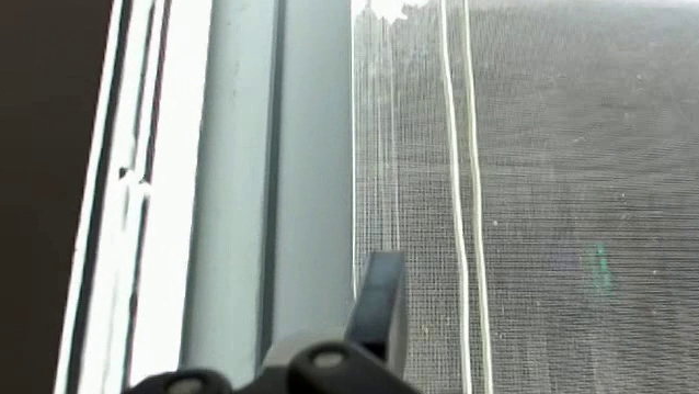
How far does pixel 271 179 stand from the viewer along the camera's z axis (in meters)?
0.334

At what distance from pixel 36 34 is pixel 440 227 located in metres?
0.173

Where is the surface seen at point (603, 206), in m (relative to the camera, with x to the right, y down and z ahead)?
(0.122, 0.005, 0.374)

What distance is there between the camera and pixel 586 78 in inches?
15.37

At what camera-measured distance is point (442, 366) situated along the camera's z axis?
1.115 feet

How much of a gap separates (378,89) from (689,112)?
0.165 meters

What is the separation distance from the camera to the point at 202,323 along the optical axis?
312mm

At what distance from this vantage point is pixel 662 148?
1.271 ft

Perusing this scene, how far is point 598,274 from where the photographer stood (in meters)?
0.363

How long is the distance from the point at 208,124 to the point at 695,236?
234 mm

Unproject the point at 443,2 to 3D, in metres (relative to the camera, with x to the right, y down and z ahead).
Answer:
(0.045, -0.092, 0.378)

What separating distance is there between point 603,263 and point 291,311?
14.6 cm

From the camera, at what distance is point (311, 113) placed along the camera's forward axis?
34.9 centimetres

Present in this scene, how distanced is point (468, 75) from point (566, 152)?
6.1cm

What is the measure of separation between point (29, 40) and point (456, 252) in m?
0.184

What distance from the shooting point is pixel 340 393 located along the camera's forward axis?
0.110 meters

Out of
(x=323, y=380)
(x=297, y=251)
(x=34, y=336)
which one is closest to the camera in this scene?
(x=323, y=380)

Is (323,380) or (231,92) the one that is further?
(231,92)

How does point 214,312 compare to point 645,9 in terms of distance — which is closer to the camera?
point 214,312

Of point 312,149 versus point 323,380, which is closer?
point 323,380

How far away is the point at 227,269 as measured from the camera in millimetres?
318

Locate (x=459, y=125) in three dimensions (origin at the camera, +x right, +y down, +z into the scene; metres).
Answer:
(0.052, -0.033, 0.373)

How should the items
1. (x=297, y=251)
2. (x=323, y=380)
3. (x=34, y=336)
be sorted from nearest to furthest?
(x=323, y=380) → (x=34, y=336) → (x=297, y=251)
